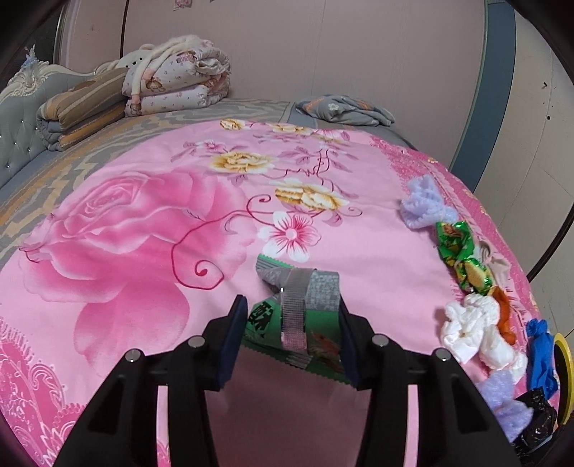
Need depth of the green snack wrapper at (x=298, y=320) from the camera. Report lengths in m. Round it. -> ~0.10 m
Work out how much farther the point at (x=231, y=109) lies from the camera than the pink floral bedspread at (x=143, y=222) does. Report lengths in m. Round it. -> ~0.78 m
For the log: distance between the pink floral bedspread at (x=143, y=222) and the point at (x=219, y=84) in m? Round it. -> ~1.36 m
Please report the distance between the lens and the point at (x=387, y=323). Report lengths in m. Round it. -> ~0.16 m
